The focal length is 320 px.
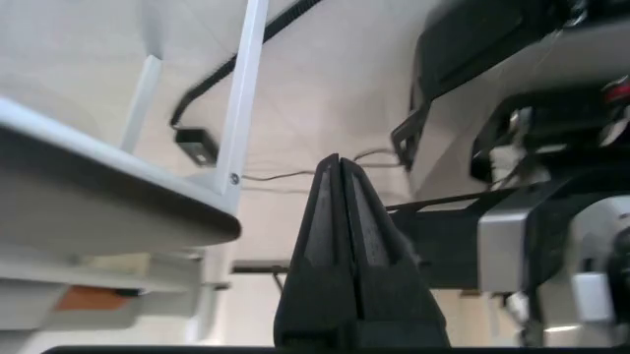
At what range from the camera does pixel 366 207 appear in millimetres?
107
